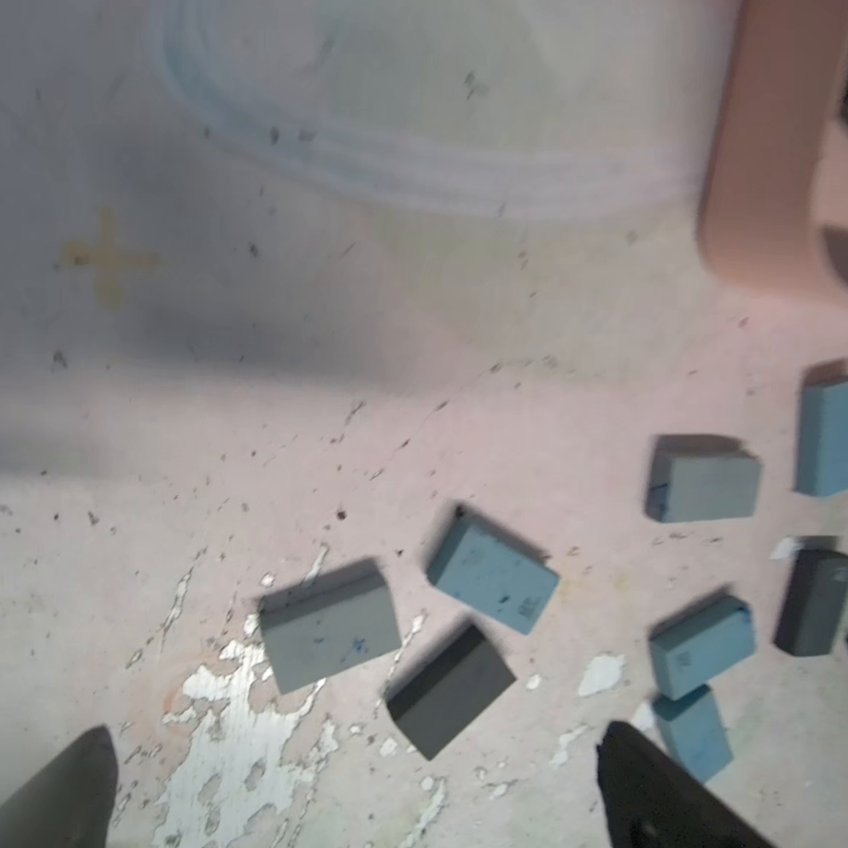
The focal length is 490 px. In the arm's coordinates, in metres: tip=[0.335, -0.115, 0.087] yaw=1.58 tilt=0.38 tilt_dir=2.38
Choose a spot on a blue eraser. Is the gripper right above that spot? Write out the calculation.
Blue eraser: at (831, 434)
Spot straight below the gripper: (299, 573)
Gap right in the image ≈ 0.216 m
Gap up in the image ≈ 0.035 m
Image right, in the arm's axes = (cos(yaw), sin(yaw)) = (cos(1.58), sin(1.58)) = (-0.009, 1.000)
Image up, in the arm's axes = (-sin(yaw), cos(yaw)) = (-1.000, -0.009)
Move = gap right × image right + gap up × image up = 0.216 × (-0.009, 1.000) + 0.035 × (-1.000, -0.009) = (-0.037, 0.216) m
Target = tip + move = (0.335, -0.115) + (-0.037, 0.216) = (0.298, 0.101) m
Length of the move = √((-0.037)² + 0.216²) = 0.219 m
Lined up (within 0.02 m)? 0.219 ≥ 0.02, so no
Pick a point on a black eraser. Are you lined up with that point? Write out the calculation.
Black eraser: at (448, 686)
Spot straight below the gripper: (299, 573)
Gap right in the image ≈ 0.051 m
Gap up in the image ≈ -0.043 m
Image right, in the arm's axes = (cos(yaw), sin(yaw)) = (cos(1.58), sin(1.58)) = (-0.009, 1.000)
Image up, in the arm's axes = (-sin(yaw), cos(yaw)) = (-1.000, -0.009)
Move = gap right × image right + gap up × image up = 0.051 × (-0.009, 1.000) + (-0.043) × (-1.000, -0.009) = (0.043, 0.051) m
Target = tip + move = (0.335, -0.115) + (0.043, 0.051) = (0.378, -0.064) m
Length of the move = √(0.043² + 0.051²) = 0.067 m
Lined up (within 0.02 m)? 0.067 ≥ 0.02, so no
